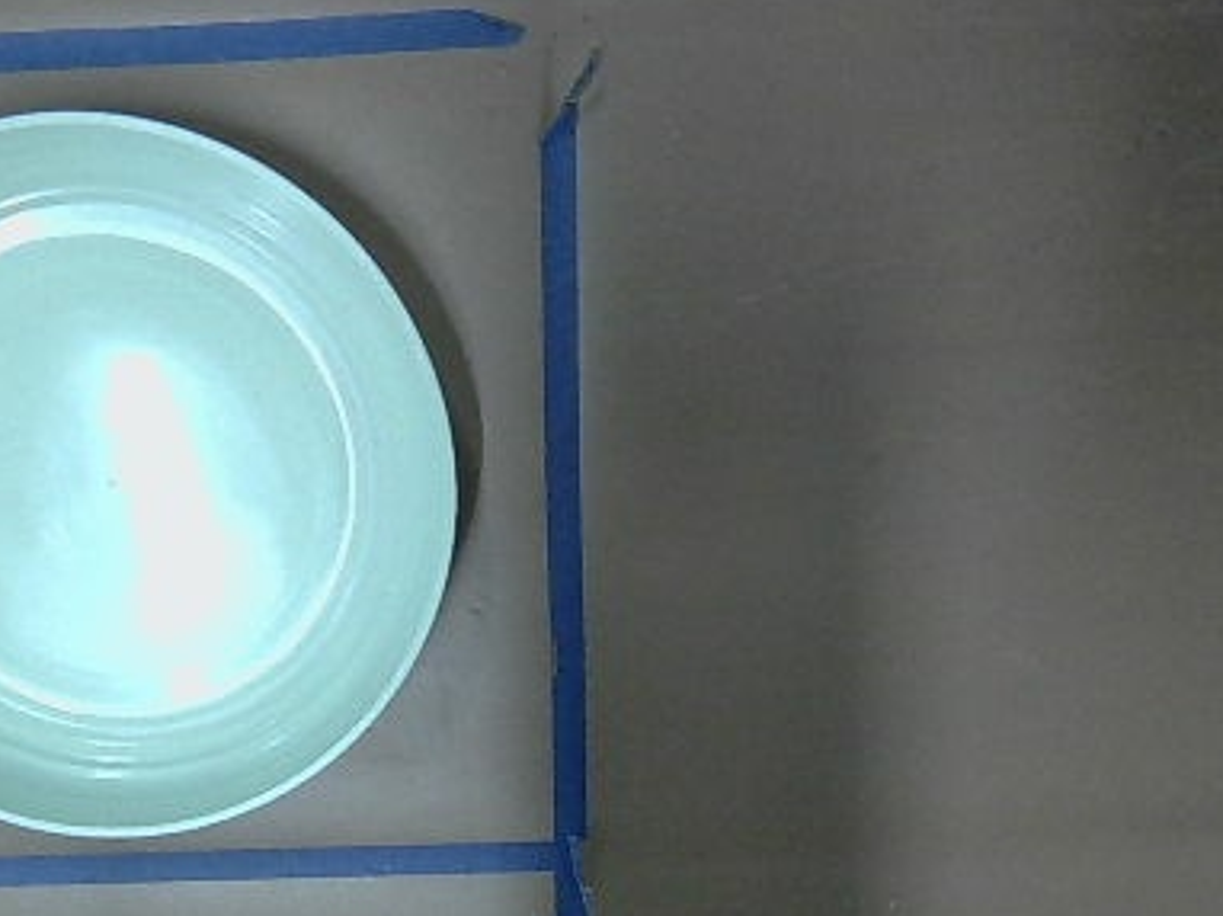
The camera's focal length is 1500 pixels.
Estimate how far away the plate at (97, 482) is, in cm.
41.2
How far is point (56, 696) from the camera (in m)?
0.435
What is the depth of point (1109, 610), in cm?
43.0
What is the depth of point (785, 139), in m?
0.398
